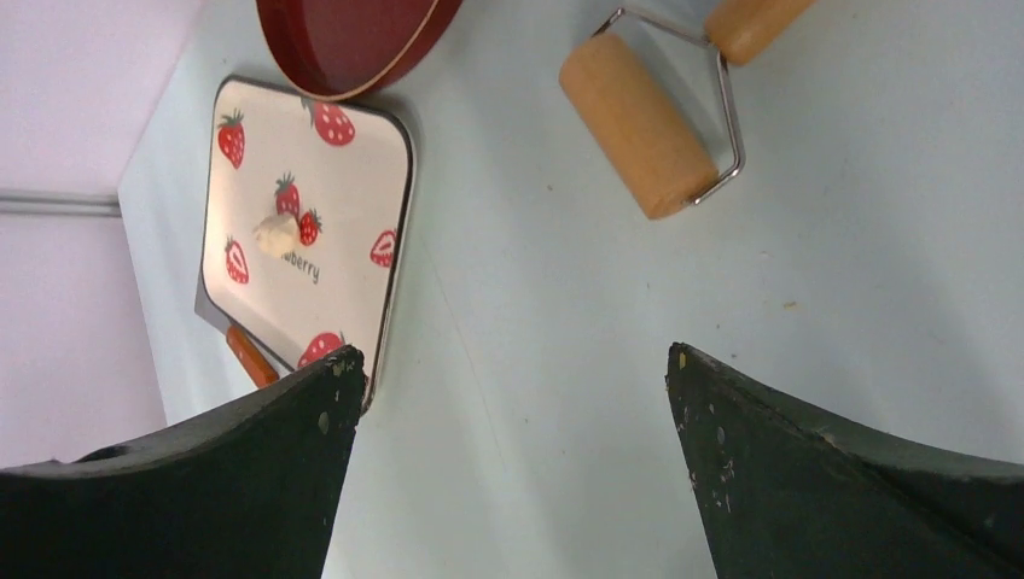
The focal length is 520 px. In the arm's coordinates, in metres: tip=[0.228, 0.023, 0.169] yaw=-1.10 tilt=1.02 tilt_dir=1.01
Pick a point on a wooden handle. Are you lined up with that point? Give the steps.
Wooden handle: at (727, 27)
Going straight down, the gripper lands at: (708, 309)
Offset right in the picture ~ 0.017 m
Offset up in the picture ~ 0.128 m
Picture right, in the arm's axes = (cos(yaw), sin(yaw)) = (cos(-1.10), sin(-1.10)) = (0.454, -0.891)
Picture up, in the arm's axes = (-sin(yaw), cos(yaw)) = (0.891, 0.454)
Move = offset right * picture right + offset up * picture up = 0.017 * (0.454, -0.891) + 0.128 * (0.891, 0.454) = (0.122, 0.043) m
Target = tip + move = (0.228, 0.023) + (0.122, 0.043) = (0.350, 0.066) m
Distance to move = sqrt(0.122**2 + 0.043**2) = 0.129 m
Lined up (within 0.02 m)? 0.129 >= 0.02, so no
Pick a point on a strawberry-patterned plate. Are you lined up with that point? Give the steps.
Strawberry-patterned plate: at (310, 159)
Going straight down, the gripper lands at: (708, 309)
Offset right in the picture ~ -0.374 m
Offset up in the picture ~ 0.120 m
Picture right, in the arm's axes = (cos(yaw), sin(yaw)) = (cos(-1.10), sin(-1.10)) = (0.454, -0.891)
Picture up, in the arm's axes = (-sin(yaw), cos(yaw)) = (0.891, 0.454)
Move = offset right * picture right + offset up * picture up = -0.374 * (0.454, -0.891) + 0.120 * (0.891, 0.454) = (-0.063, 0.388) m
Target = tip + move = (0.228, 0.023) + (-0.063, 0.388) = (0.165, 0.411) m
Distance to move = sqrt((-0.063)**2 + 0.388**2) = 0.393 m
Lined up (within 0.02 m)? 0.393 >= 0.02, so no
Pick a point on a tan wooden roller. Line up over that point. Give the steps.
Tan wooden roller: at (627, 111)
Going straight down, the gripper lands at: (708, 309)
Offset right in the picture ~ -0.026 m
Offset up in the picture ~ 0.097 m
Picture right, in the arm's axes = (cos(yaw), sin(yaw)) = (cos(-1.10), sin(-1.10)) = (0.454, -0.891)
Picture up, in the arm's axes = (-sin(yaw), cos(yaw)) = (0.891, 0.454)
Move = offset right * picture right + offset up * picture up = -0.026 * (0.454, -0.891) + 0.097 * (0.891, 0.454) = (0.075, 0.067) m
Target = tip + move = (0.228, 0.023) + (0.075, 0.067) = (0.303, 0.090) m
Distance to move = sqrt(0.075**2 + 0.067**2) = 0.101 m
Lined up before the move (within 0.02 m)? 0.101 >= 0.02, so no
